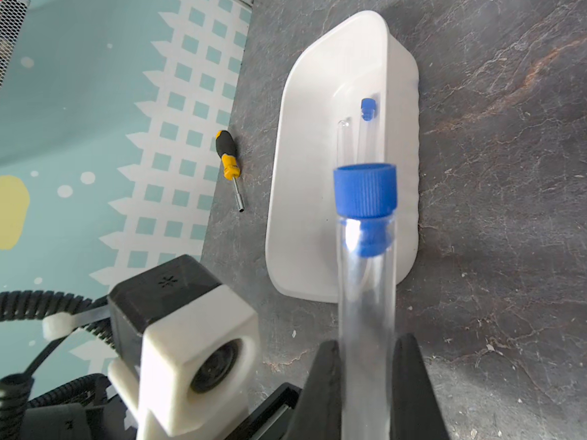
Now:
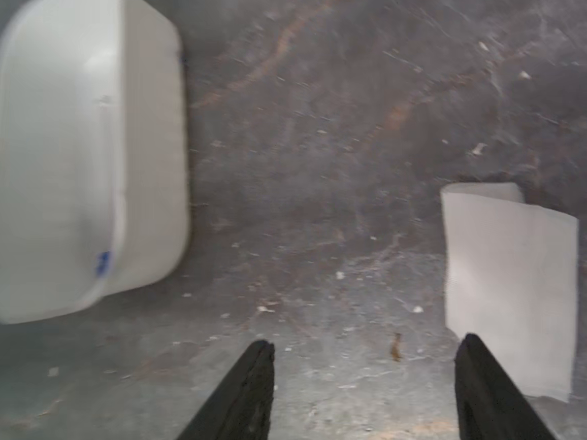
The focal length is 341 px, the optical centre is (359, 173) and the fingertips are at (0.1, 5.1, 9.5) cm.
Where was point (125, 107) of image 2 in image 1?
[384, 142]
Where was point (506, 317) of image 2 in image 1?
out of view
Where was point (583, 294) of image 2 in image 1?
out of view
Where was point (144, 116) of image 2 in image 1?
[395, 145]
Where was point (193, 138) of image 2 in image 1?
[424, 163]
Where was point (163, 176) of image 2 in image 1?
[405, 200]
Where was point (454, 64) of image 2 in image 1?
out of view
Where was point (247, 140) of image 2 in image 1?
[483, 173]
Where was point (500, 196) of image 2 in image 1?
out of view
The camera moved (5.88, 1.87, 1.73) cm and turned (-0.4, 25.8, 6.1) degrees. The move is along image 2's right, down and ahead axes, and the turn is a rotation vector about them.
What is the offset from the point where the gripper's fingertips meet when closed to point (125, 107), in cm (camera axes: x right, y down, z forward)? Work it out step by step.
Match in image 1: (384, 142)
Lens distortion: small
With the camera's turn undone = (384, 142) rotated by (0.4, -25.8, -6.1) degrees = (220, 143)
Disparity in x = 220 - 125 = 95 px
Pixels from centre = 220 - 359 = -139 px
Depth = (focal length * move right - pixels from centre * move ahead) / disparity = (341 * 5.88 - (-139) * 1.73) / 95 = (2005.08 - (-240.47)) / 95 = 2245.55 / 95 = 23.6 cm
Right of the camera ≈ -16.2 cm
Down from the camera ≈ -4.3 cm
Offset = (right, down, depth) - fingertips = (-16.2, -4.3, 23.6) - (0.1, 5.1, 9.5) = (-16.3, -9.4, 14.1) cm
Between the fingers? no
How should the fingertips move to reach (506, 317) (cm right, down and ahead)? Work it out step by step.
Match in image 1: out of view, so can't triangulate
Depth ≈ 18.3 cm
Right of the camera ≈ 7.9 cm
Down from the camera ≈ 7.2 cm
Offset = (right, down, depth) - fingertips = (7.9, 7.2, 18.3) - (0.1, 5.1, 9.5) = (7.8, 2.1, 8.8) cm
Between the fingers? no
